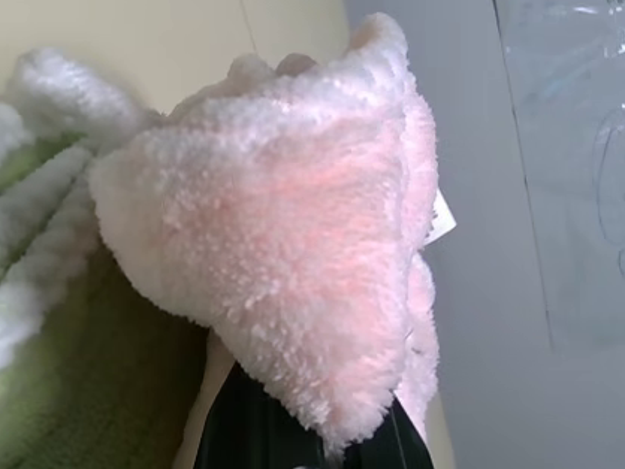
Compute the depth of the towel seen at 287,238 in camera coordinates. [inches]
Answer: roughly 3.5 inches
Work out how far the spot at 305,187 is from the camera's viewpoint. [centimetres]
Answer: roughly 9.3 centimetres
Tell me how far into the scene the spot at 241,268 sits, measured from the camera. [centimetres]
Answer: roughly 8.7 centimetres
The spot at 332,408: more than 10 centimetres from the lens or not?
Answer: no
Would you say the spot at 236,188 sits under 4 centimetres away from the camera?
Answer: no
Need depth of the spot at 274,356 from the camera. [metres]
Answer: roughly 0.088 metres
